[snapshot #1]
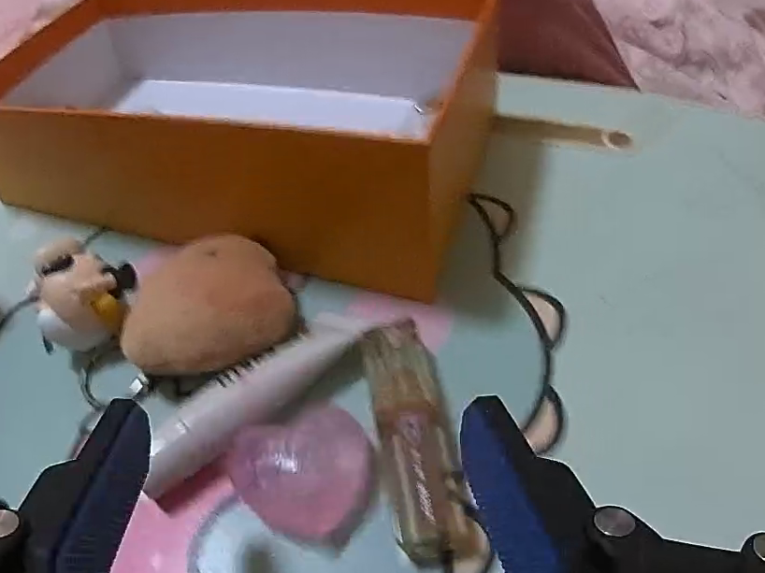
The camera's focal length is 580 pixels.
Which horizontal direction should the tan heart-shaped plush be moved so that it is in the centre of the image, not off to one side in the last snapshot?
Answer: Right.
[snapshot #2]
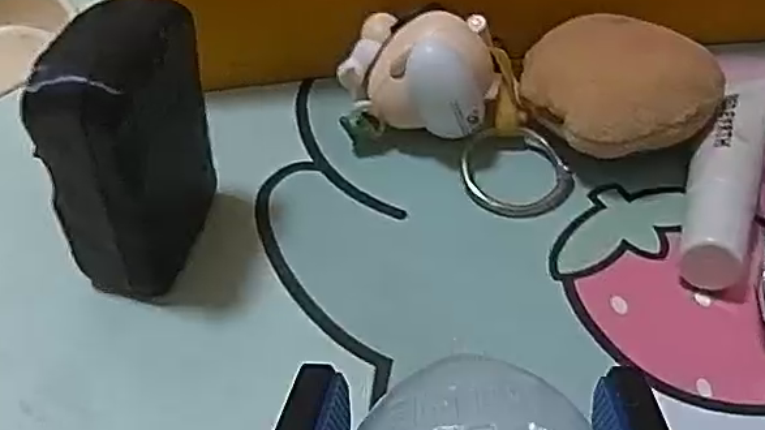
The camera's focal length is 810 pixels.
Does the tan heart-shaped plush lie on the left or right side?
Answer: Right.
